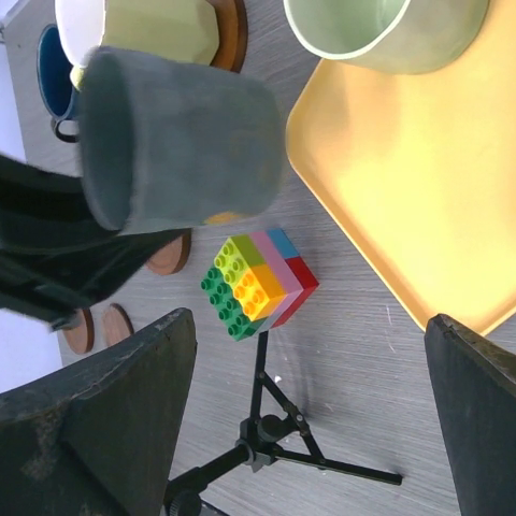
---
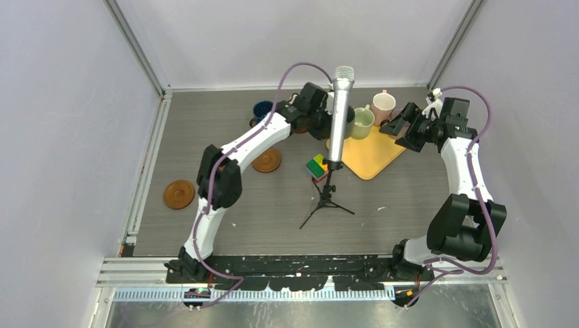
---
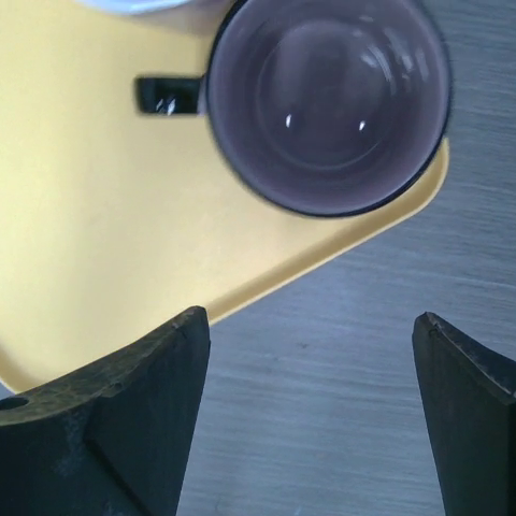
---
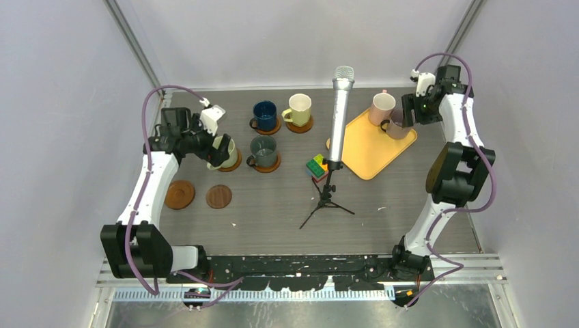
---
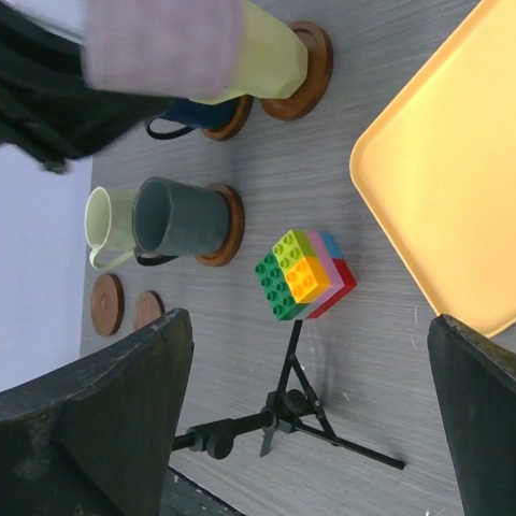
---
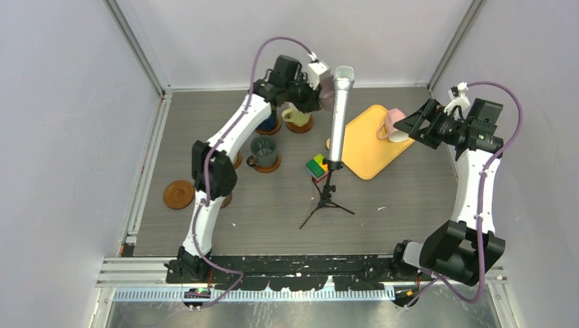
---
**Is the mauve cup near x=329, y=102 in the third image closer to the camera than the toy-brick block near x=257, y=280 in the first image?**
Yes.

